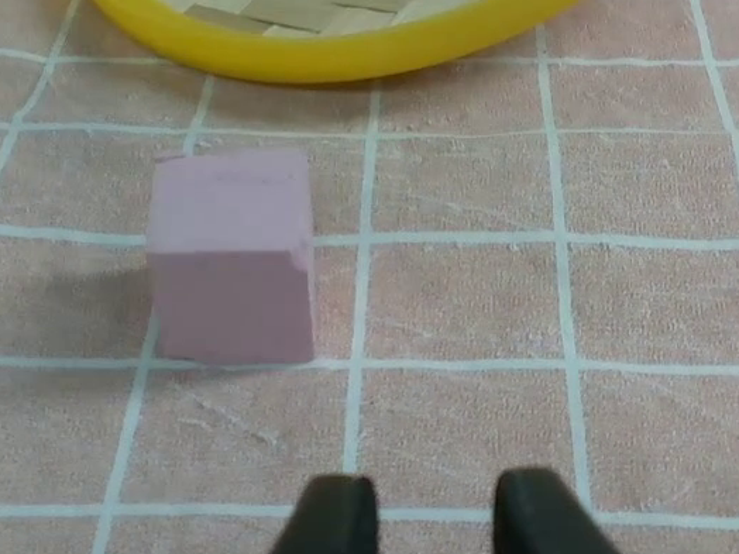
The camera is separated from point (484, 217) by 33.1 cm.
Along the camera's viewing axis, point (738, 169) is 34.2 cm out.
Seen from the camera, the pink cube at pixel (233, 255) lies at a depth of 27.2 cm.
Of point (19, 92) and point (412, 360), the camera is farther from point (19, 92).
